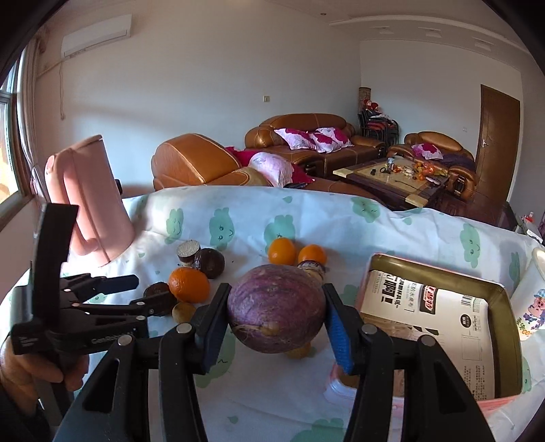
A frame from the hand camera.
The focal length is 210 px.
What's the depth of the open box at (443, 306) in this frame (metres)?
0.177m
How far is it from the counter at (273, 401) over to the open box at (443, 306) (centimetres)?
21.3cm
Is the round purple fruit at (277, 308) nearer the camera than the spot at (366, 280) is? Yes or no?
yes
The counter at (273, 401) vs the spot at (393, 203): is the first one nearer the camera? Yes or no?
yes
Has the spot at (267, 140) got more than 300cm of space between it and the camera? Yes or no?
no
